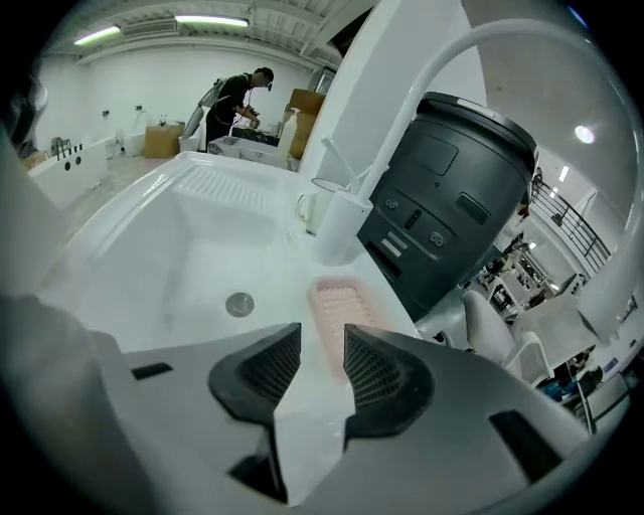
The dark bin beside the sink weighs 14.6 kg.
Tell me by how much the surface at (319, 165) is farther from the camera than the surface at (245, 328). About 24.1 cm.
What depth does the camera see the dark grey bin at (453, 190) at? About 39.3 cm.
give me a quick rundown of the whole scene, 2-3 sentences A gripper with dark ribbed fingers is over a white sink that has a drain, a ridged area and a pink tray on its edge. A big dark bin stands to the right, with cluttered furniture and a railing beyond it. At the back left, a person in dark clothes is bent over a work area near some cardboard boxes in a white-walled room.
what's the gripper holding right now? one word Nothing
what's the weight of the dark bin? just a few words 14.6 kg
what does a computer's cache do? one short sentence It keeps frequently used data close at hand so it can be accessed faster.
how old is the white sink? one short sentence Can't tell the sink's age from a photo.
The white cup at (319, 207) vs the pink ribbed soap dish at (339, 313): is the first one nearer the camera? No.
